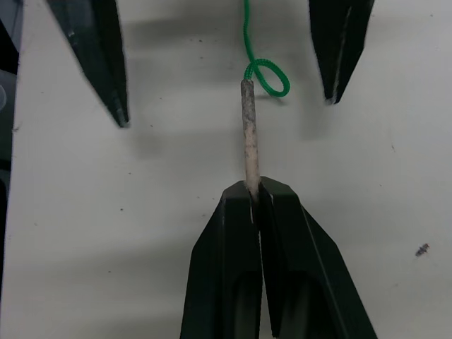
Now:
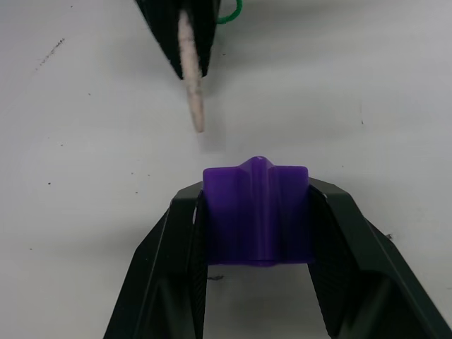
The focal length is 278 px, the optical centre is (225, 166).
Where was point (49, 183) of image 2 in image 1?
[120, 210]
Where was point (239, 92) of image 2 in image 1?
[285, 122]
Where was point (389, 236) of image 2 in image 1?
[427, 245]
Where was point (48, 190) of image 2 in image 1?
[120, 216]
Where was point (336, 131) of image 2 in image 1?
[371, 155]
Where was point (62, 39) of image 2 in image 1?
hidden
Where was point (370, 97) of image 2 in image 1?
[396, 125]
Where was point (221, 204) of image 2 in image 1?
moved
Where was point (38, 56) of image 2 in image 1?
hidden
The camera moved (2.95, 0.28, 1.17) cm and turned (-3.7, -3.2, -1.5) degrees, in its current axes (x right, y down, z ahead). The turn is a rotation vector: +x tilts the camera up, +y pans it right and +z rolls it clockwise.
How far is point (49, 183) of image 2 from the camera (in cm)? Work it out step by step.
Match in image 1: (120, 210)
Lens distortion: small
With the camera's turn undone = (120, 210) rotated by (3.7, 3.2, 1.5) degrees = (137, 189)
Shift in x = 137 - 49 = 88 px
Pixels from centre = 137 - 225 = -88 px
Depth = (focal length × move right - pixels from centre × move ahead) / shift = (278 × 2.95 - (-88) × 1.17) / 88 = (820.1 - (-102.96)) / 88 = 923.06 / 88 = 10.5 cm
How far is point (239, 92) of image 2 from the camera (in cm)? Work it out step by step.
Match in image 1: (285, 122)
Lens distortion: small
With the camera's turn undone = (285, 122) rotated by (3.7, 3.2, 1.5) degrees = (304, 104)
Shift in x = 304 - 239 = 65 px
Pixels from centre = 304 - 225 = 79 px
Depth = (focal length × move right - pixels from centre × move ahead) / shift = (278 × 2.95 - 79 × 1.17) / 65 = (820.1 - 92.43) / 65 = 727.67 / 65 = 11.2 cm
